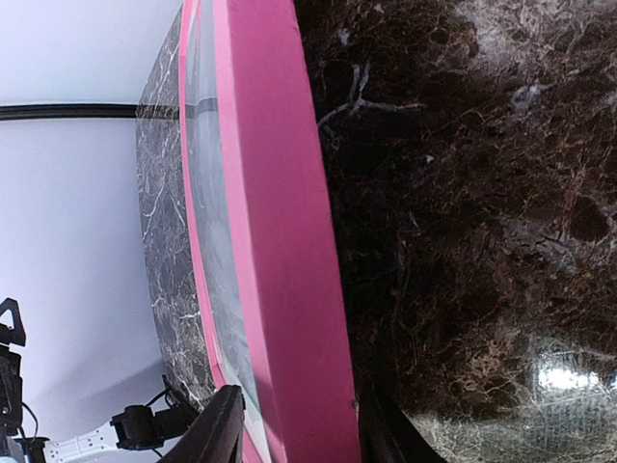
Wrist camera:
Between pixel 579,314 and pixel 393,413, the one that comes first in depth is pixel 393,413.
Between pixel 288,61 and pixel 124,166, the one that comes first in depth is pixel 288,61.
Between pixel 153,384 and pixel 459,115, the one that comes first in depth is pixel 459,115.
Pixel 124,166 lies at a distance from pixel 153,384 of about 578 mm.
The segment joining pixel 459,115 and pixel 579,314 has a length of 100 mm.
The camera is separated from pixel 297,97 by 78 mm.
